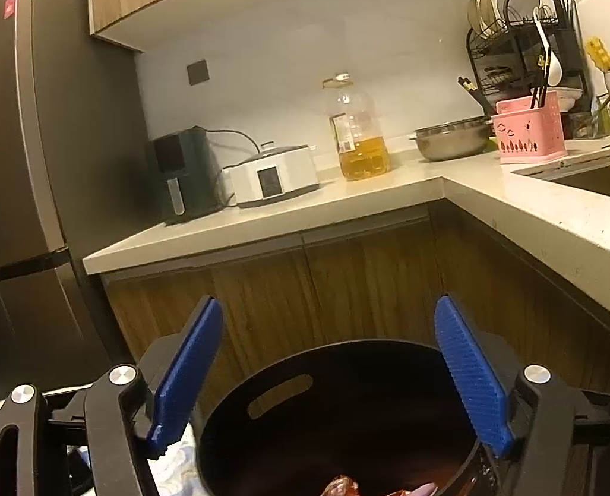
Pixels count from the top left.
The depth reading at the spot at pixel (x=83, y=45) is 95.2 centimetres.
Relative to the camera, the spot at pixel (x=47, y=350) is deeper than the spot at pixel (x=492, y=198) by 47.0 centimetres.
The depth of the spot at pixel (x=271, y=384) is 35.1 centimetres.
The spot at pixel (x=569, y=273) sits 25.1 centimetres from the camera.
